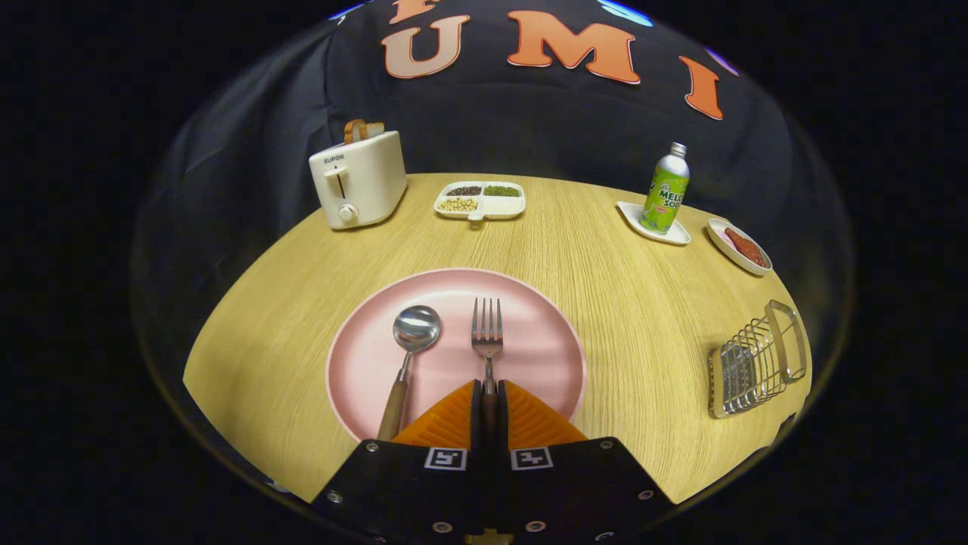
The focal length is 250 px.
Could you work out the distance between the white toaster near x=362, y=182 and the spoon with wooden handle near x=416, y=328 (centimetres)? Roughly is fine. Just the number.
29
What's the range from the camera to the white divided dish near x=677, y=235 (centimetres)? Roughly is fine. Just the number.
37
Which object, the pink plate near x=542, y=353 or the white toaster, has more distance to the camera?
white toaster
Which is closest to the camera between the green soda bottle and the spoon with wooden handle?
spoon with wooden handle
